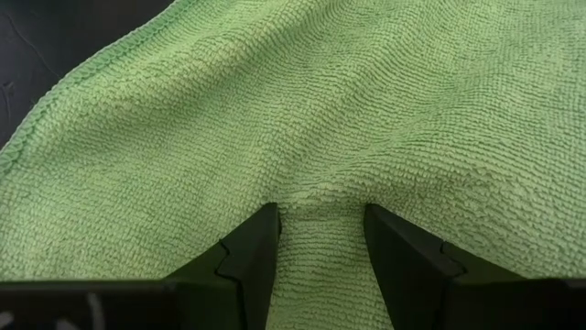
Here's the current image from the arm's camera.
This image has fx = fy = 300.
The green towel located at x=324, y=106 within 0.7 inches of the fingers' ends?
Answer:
Nope
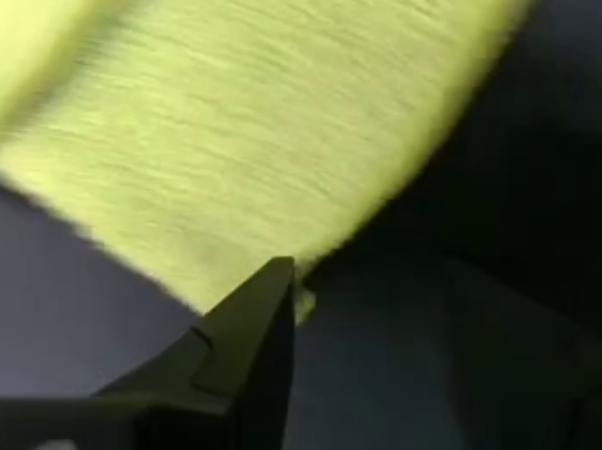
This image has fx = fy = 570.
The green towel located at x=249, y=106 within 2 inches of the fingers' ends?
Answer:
Yep
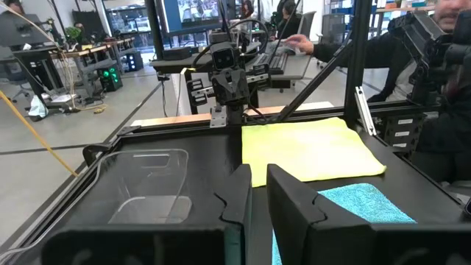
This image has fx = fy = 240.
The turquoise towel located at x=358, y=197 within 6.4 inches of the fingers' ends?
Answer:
Nope
